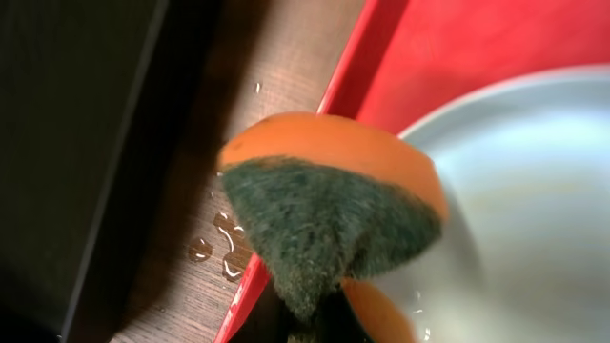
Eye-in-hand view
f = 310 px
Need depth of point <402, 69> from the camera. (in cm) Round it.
13 cm.
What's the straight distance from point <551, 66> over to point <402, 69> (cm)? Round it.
6 cm.
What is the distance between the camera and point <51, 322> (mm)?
172 mm.
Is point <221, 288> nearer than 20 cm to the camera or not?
Yes.
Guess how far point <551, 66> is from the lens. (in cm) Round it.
12 cm.
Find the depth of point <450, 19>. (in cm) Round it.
13 cm.
